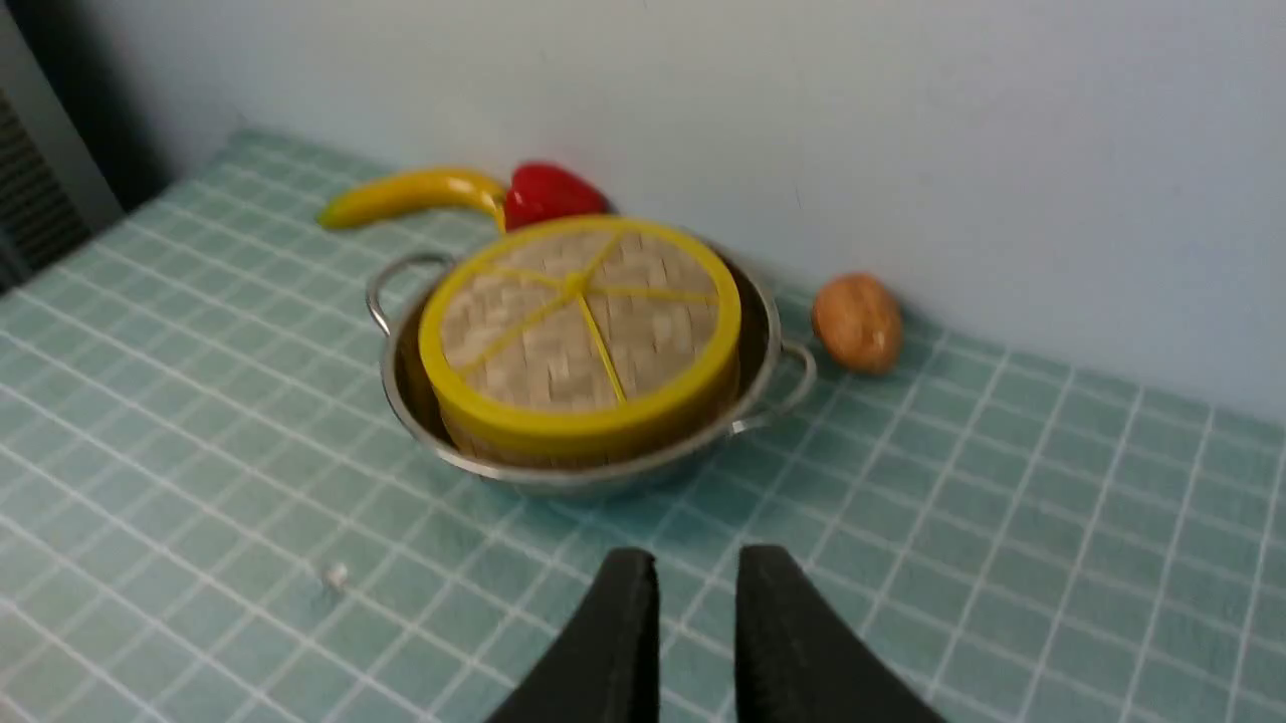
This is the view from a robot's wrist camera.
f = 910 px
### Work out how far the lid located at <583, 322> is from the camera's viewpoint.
I'd estimate 0.612 m.

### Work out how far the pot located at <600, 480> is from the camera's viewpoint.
I'd estimate 0.565 m.

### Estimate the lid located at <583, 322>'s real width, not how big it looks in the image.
About 0.221 m.

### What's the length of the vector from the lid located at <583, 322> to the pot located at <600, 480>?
Close to 0.113 m.

